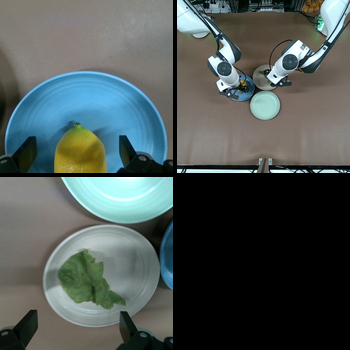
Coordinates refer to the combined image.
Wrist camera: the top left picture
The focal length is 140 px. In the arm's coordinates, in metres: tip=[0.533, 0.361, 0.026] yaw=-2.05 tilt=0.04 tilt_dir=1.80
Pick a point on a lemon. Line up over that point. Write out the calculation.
Lemon: at (79, 151)
Going straight down, the gripper lands at: (78, 137)
Gap right in the picture ≈ 0.002 m
Gap up in the picture ≈ -0.002 m
Picture right, in the arm's axes = (cos(yaw), sin(yaw)) = (cos(-2.05), sin(-2.05)) = (-0.461, -0.887)
Picture up, in the arm's axes = (-sin(yaw), cos(yaw)) = (0.887, -0.461)
Move = gap right · picture right + gap up · picture up = 0.002 · (-0.461, -0.887) + (-0.002) · (0.887, -0.461) = (-0.003, -0.001) m
Goal = tip + move = (0.533, 0.361) + (-0.003, -0.001) = (0.530, 0.360) m
Length of the move = √((-0.003)² + (-0.001)²) = 0.003 m
Lined up before the move (within 0.02 m)? 0.003 < 0.02, so yes
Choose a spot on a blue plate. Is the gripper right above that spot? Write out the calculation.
Blue plate: at (86, 97)
Going straight down, the gripper lands at: (78, 137)
Gap right in the picture ≈ 0.010 m
Gap up in the picture ≈ 0.044 m
Picture right, in the arm's axes = (cos(yaw), sin(yaw)) = (cos(-2.05), sin(-2.05)) = (-0.461, -0.887)
Picture up, in the arm's axes = (-sin(yaw), cos(yaw)) = (0.887, -0.461)
Move = gap right · picture right + gap up · picture up = 0.010 · (-0.461, -0.887) + 0.044 · (0.887, -0.461) = (0.034, -0.029) m
Goal = tip + move = (0.533, 0.361) + (0.034, -0.029) = (0.567, 0.332) m
Length of the move = √(0.034² + (-0.029)²) = 0.045 m
Lined up (within 0.02 m)? 0.045 ≥ 0.02, so no
